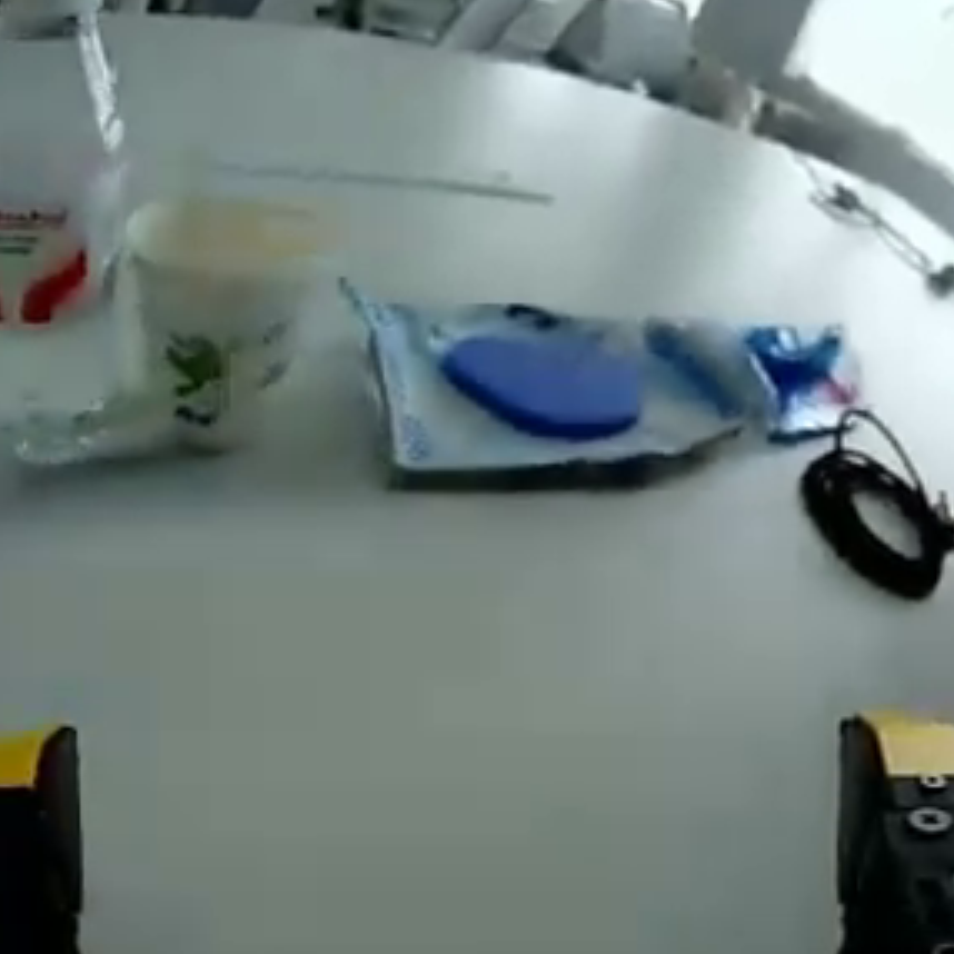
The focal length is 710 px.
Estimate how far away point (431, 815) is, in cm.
18.2
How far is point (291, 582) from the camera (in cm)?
23.1
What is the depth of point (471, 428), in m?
0.31
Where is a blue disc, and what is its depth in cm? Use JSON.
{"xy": [575, 391], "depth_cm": 34.1}
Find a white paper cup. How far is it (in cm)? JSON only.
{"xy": [231, 301], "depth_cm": 21.6}
